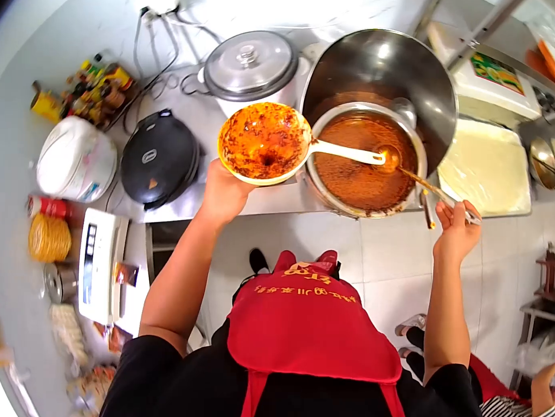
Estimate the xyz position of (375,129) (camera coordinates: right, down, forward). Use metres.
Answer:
(0.235, -0.200, 0.555)

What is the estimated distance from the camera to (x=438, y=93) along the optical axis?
53.3cm

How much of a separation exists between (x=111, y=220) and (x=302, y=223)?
1.06 meters

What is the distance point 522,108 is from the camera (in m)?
0.46

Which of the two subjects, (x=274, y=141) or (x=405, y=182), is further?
(x=405, y=182)

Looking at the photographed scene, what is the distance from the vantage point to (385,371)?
20.4cm

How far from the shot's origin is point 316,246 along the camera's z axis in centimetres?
141.8

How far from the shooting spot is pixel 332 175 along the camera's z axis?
1.799 ft

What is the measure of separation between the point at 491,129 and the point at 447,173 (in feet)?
1.10

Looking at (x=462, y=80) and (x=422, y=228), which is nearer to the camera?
(x=462, y=80)

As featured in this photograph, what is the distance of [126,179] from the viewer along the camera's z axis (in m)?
0.68

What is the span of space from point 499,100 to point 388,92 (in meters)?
0.38

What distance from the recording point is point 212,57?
58.3 cm

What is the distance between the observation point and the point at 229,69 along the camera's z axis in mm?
591

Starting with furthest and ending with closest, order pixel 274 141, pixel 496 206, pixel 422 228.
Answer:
pixel 422 228, pixel 496 206, pixel 274 141

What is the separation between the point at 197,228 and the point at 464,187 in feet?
2.55

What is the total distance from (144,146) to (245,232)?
2.899 feet

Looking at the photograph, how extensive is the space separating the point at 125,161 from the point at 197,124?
28.7cm

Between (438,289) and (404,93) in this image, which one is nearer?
(438,289)

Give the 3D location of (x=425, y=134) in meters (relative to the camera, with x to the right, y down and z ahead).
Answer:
(0.429, -0.232, 0.617)

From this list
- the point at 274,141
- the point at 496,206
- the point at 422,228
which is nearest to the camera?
the point at 274,141

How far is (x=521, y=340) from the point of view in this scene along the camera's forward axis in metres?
1.20

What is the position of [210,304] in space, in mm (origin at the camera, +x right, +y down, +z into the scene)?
(-435, 585, 1419)
